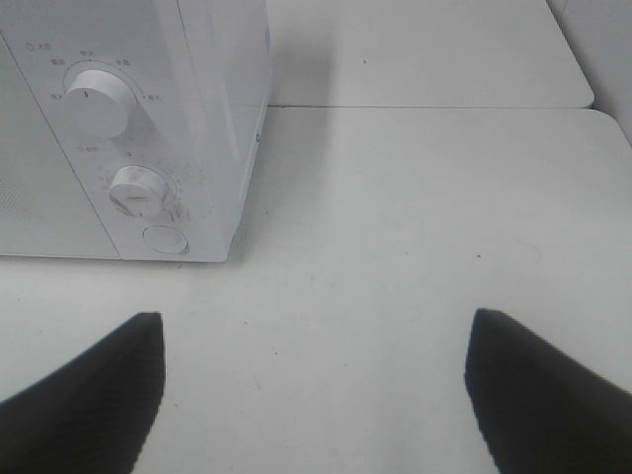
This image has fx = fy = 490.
The correct sideways move for the gripper to line up with the white microwave near 134,101 is to the left.
Compared with the timer knob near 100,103, the jaws are further to the right in the image.
